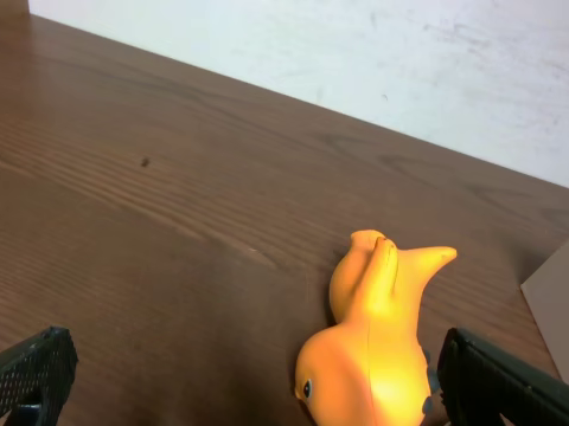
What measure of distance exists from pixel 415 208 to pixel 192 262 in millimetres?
258

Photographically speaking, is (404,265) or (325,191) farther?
(325,191)

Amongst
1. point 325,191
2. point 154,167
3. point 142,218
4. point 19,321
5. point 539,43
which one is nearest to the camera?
point 19,321

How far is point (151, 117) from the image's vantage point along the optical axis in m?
0.44

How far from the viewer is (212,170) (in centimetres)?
39.1

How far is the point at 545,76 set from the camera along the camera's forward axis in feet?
1.65

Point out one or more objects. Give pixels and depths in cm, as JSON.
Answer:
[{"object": "duck", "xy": [372, 343], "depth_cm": 20.4}]

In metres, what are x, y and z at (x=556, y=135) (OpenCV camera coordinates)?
(0.360, -0.103, 0.541)

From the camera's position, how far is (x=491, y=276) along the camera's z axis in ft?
1.24

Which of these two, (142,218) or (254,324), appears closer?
(254,324)

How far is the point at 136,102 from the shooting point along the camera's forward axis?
45.9 cm

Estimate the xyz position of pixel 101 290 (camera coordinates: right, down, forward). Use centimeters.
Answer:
(-12.5, 5.3, 25.1)

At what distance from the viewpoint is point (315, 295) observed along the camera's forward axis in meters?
0.30

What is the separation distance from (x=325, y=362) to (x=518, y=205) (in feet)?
1.35

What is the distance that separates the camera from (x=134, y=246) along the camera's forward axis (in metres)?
0.29

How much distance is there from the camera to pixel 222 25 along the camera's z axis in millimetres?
544

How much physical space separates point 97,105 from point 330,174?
11.08 inches

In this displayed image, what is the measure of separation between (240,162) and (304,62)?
0.22 metres
